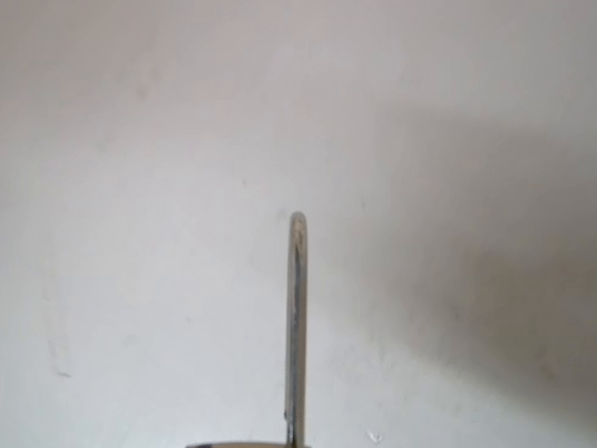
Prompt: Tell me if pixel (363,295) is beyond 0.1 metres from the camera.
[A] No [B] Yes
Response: B

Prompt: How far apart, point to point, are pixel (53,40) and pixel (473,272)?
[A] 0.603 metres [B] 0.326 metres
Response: B

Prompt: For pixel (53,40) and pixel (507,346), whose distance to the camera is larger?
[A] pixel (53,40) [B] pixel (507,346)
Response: A

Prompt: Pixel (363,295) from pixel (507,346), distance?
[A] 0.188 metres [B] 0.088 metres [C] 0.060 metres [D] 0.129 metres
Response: C

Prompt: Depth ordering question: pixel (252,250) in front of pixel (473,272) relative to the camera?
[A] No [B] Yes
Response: A

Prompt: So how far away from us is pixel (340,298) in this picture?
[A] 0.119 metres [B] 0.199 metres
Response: B

